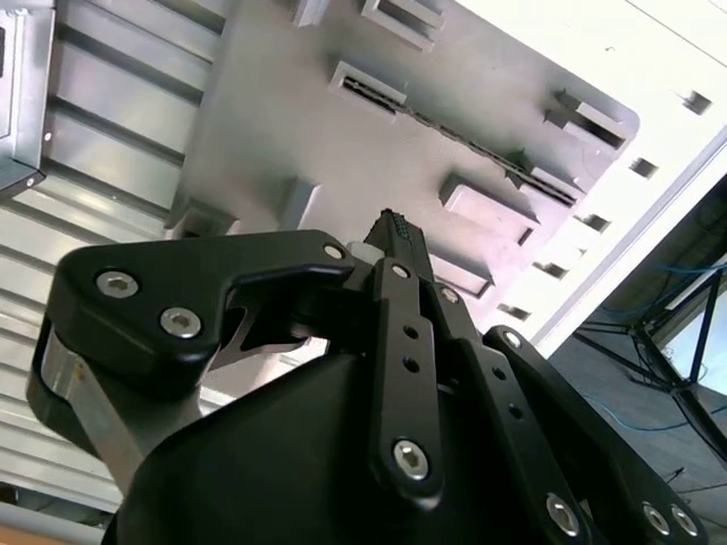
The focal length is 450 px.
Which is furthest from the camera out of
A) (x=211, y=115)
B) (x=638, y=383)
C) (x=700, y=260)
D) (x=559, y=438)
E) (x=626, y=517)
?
(x=638, y=383)

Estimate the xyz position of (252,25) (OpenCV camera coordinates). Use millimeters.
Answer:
(-54, -121, 222)

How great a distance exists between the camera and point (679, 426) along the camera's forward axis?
164.0 centimetres

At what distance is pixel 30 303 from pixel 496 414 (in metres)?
0.364

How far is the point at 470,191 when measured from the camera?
24.9 centimetres

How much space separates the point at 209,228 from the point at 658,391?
1.746 meters

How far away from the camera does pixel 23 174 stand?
0.253m

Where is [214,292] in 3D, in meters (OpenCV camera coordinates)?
(-0.028, 0.004, 0.085)

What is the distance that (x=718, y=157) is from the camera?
0.252 meters

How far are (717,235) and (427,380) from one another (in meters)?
1.399

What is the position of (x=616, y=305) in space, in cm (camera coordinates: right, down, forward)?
(72.3, 10.6, 127.1)

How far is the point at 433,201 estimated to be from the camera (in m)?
0.266

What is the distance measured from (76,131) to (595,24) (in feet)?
0.942

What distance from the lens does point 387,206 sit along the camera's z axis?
0.269m

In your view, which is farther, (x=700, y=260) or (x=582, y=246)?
(x=700, y=260)

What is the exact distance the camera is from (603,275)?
0.972ft

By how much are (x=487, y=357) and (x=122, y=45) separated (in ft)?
0.808

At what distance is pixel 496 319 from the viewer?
0.319m

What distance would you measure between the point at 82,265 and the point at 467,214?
8.44 inches

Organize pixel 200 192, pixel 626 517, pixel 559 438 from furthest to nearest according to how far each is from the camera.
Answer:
pixel 200 192, pixel 559 438, pixel 626 517

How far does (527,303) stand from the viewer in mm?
311

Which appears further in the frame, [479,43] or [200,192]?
[200,192]

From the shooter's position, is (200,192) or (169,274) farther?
(200,192)
